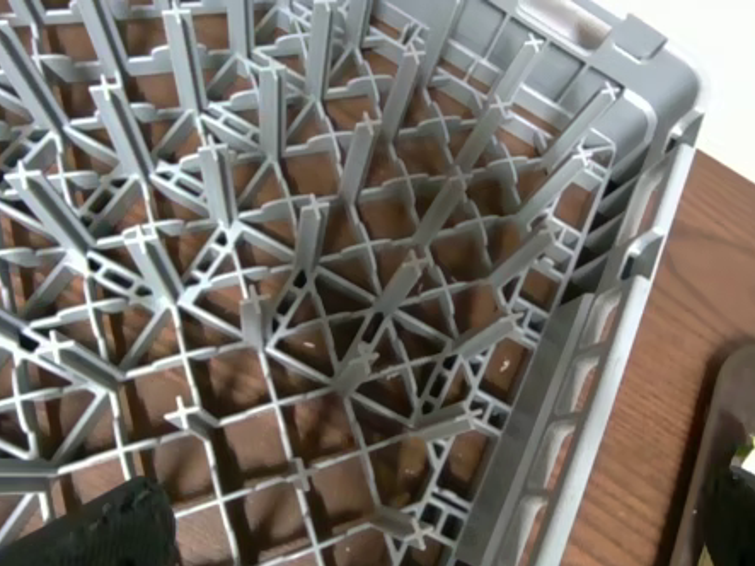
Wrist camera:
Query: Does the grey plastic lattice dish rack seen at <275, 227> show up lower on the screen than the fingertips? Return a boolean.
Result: False.
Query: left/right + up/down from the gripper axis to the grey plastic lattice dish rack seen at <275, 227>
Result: It's 9.2 centimeters to the left and 3.1 centimeters down in the gripper's frame.
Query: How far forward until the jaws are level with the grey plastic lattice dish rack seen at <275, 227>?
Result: About 24.8 centimeters, forward only.
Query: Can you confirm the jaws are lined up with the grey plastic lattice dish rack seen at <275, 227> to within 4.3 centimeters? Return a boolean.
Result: false
